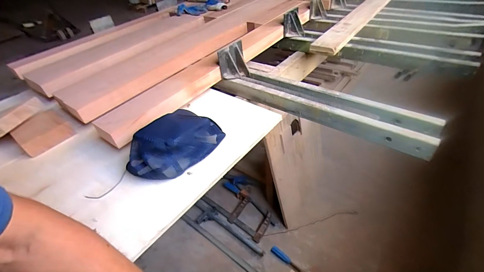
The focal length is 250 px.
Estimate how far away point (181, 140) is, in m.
0.52
